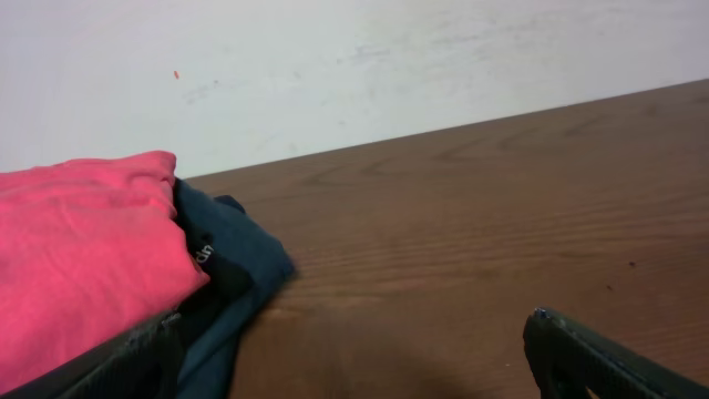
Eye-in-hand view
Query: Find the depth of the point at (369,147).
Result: 60.5 centimetres
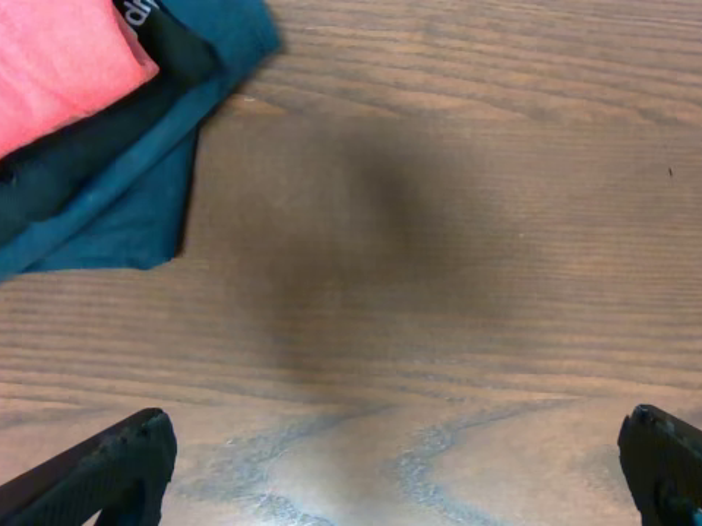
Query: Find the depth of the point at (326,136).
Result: 30.7 centimetres
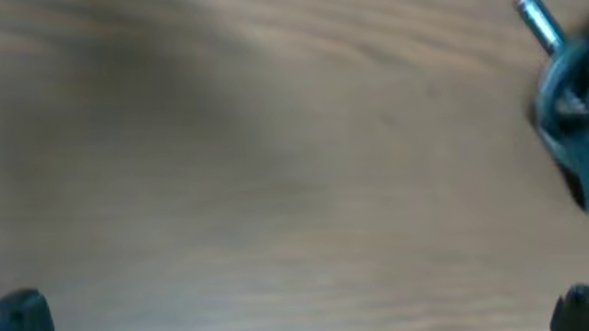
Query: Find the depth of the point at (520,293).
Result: 32.1 centimetres
